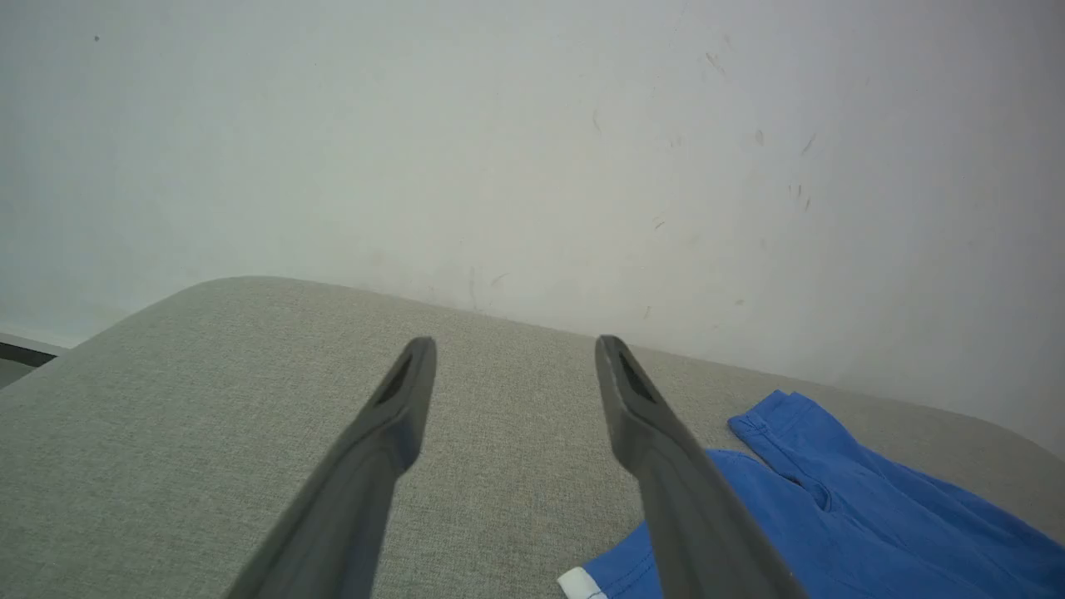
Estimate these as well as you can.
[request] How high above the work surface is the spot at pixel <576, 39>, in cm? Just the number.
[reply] 28.3
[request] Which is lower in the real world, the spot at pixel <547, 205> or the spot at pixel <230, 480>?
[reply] spot at pixel <230, 480>
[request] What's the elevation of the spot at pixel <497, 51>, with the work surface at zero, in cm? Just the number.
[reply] 25.9
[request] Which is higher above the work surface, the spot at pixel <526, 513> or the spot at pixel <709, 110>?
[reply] spot at pixel <709, 110>
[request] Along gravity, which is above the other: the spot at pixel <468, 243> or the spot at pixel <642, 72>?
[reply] spot at pixel <642, 72>
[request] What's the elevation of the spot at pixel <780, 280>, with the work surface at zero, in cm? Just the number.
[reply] 3.2
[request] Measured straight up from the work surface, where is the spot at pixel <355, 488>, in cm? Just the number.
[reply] 15.5
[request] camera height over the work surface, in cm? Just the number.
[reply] 21.4
